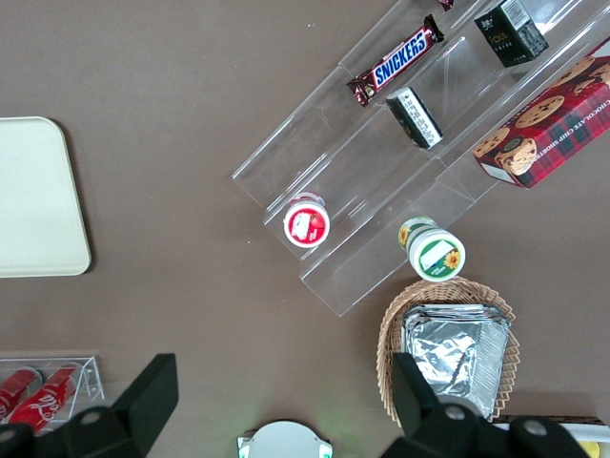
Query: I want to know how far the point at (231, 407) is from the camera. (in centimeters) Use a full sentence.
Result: Seen from the camera, the point at (231, 407) lies at a depth of 70.3 centimetres.
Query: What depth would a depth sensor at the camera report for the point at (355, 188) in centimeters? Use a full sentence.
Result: The camera is separated from the point at (355, 188) by 59.0 centimetres.
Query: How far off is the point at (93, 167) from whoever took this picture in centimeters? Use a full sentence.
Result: The depth of the point at (93, 167) is 57.7 centimetres.
